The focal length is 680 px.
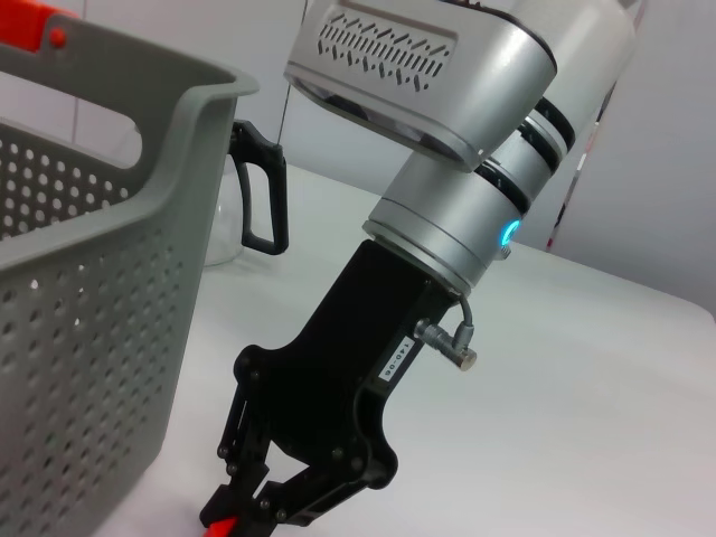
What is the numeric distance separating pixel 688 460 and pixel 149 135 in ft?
1.361

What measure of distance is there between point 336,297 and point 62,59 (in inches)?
7.34

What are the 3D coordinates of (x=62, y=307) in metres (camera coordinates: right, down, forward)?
(-0.089, 0.011, 0.212)

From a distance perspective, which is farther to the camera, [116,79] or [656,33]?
[656,33]

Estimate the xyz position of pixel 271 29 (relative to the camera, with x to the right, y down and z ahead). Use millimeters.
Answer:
(-96, -294, 826)

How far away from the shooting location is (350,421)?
27.2 cm

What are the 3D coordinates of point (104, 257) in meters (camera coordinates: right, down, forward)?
(-0.080, -0.005, 0.224)

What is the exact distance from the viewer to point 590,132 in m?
0.850

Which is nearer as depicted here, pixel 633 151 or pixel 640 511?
pixel 640 511

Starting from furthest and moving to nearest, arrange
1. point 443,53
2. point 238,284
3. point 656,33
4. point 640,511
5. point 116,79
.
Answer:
point 656,33 > point 238,284 > point 640,511 > point 116,79 > point 443,53

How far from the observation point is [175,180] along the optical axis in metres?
0.233

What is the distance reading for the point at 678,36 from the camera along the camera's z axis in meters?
0.792

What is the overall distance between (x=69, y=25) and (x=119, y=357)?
0.177 meters

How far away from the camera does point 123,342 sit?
0.254 m

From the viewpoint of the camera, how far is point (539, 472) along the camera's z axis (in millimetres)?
421

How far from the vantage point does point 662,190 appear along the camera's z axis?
0.849 meters

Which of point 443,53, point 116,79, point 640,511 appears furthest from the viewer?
point 640,511

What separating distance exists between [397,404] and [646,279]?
566mm

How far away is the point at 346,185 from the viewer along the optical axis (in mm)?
910

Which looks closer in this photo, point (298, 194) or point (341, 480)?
point (341, 480)

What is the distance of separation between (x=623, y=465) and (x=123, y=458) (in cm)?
32.3

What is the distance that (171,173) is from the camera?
0.234 metres

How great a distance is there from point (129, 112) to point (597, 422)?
0.378 metres
